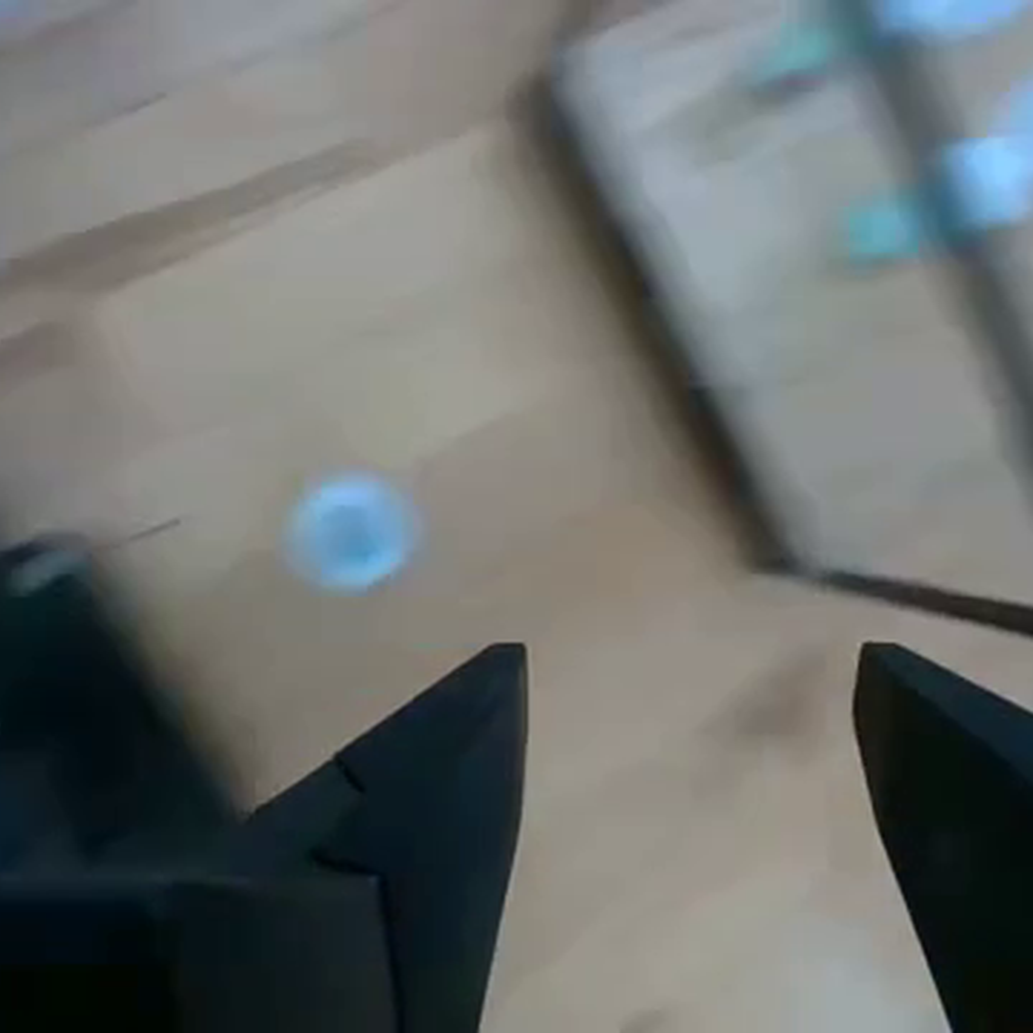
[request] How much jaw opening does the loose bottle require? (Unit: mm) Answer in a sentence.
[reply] From the image, the width of the loose bottle is estimated at 44 mm.
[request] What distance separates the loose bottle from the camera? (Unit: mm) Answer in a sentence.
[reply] The distance between the lens and the loose bottle is 325 mm.
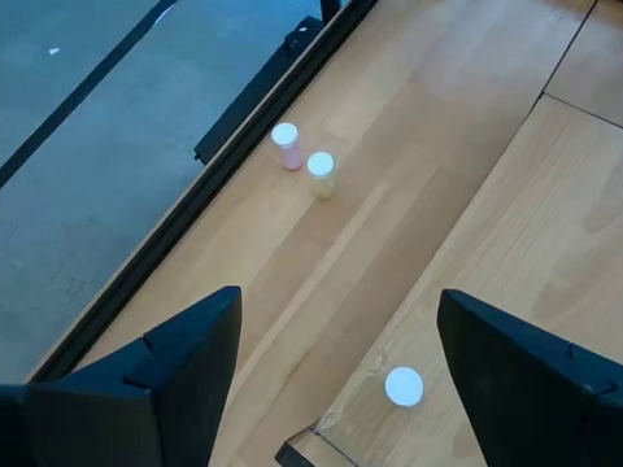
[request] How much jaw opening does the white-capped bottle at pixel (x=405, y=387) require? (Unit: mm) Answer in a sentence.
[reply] From the image, the width of the white-capped bottle at pixel (x=405, y=387) is estimated at 28 mm.
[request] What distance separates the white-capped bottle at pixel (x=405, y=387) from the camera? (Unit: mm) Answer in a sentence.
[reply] The distance between the lens and the white-capped bottle at pixel (x=405, y=387) is 299 mm.
